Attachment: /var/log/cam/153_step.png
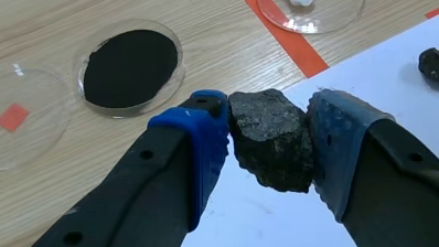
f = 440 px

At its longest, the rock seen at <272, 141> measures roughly 35 millimetres.
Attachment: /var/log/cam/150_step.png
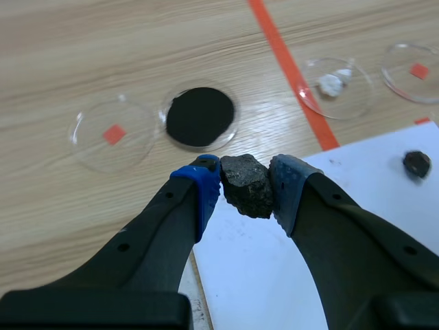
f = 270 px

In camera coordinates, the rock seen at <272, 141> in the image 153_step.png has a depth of 136 millimetres.
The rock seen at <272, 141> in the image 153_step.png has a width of 25 millimetres.
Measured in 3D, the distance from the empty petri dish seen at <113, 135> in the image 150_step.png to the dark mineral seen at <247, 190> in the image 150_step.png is 217 millimetres.
